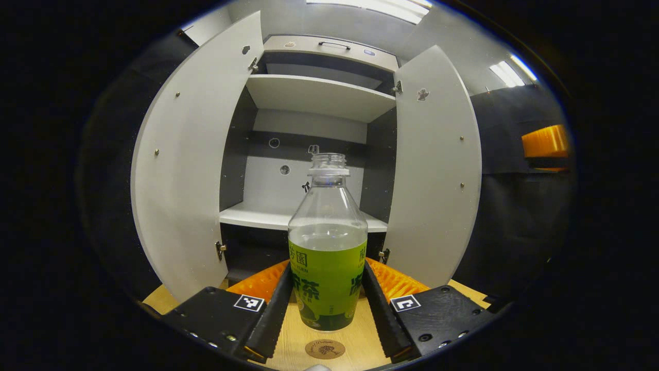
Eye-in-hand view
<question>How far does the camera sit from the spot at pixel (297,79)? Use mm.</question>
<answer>348mm</answer>
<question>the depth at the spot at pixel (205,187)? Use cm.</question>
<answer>25.6cm</answer>
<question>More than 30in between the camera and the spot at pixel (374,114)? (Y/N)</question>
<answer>N</answer>
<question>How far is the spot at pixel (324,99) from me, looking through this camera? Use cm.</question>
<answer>47.7cm</answer>
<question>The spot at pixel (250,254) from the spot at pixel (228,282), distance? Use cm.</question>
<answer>15.3cm</answer>
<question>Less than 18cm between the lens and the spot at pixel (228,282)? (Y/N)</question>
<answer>N</answer>
